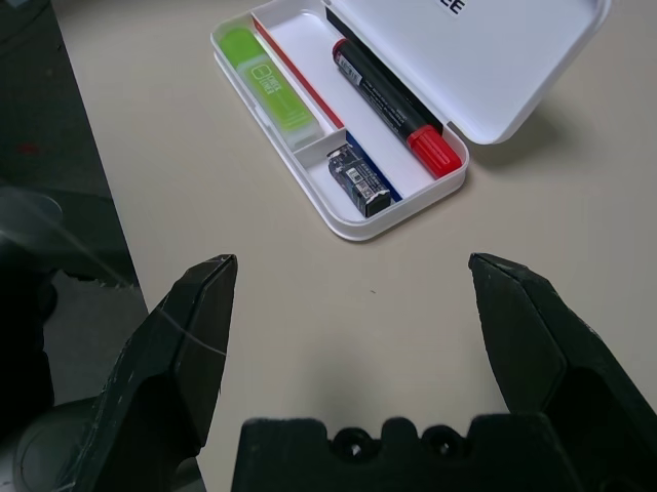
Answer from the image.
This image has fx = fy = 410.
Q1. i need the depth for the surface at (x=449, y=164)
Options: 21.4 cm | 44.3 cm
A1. 21.4 cm

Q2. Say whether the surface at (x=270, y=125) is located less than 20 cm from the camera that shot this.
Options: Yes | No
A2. No

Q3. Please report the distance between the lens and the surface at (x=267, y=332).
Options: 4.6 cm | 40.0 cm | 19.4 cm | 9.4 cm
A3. 19.4 cm

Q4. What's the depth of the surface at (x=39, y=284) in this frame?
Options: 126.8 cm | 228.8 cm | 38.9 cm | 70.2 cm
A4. 38.9 cm

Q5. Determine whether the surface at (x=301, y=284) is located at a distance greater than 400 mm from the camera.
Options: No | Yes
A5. No

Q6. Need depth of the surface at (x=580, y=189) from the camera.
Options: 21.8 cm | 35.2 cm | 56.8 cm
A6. 21.8 cm

